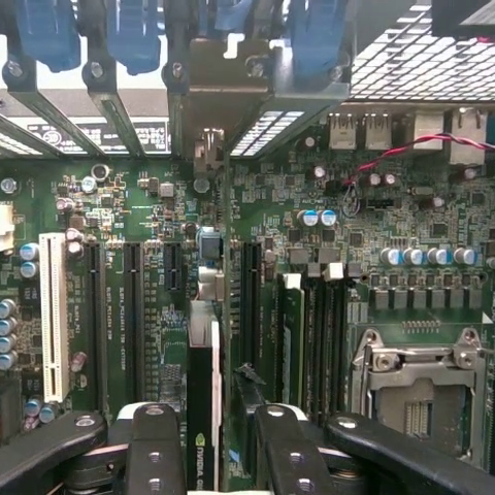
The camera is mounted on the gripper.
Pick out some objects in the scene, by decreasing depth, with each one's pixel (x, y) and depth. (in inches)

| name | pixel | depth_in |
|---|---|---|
| blue silver capacitor | [48, 411] | 8.4 |
| blue silver capacitor | [32, 407] | 8.3 |
| blue silver capacitor | [328, 218] | 8.2 |
| blue silver capacitor | [308, 218] | 8.2 |
| blue silver capacitor | [30, 269] | 8.1 |
| blue silver capacitor | [29, 252] | 8.1 |
| white pci slot | [52, 245] | 7.9 |
| blue plastic clip | [133, 40] | 3.6 |
| blue plastic clip | [317, 31] | 3.5 |
| blue plastic clip | [47, 31] | 3.5 |

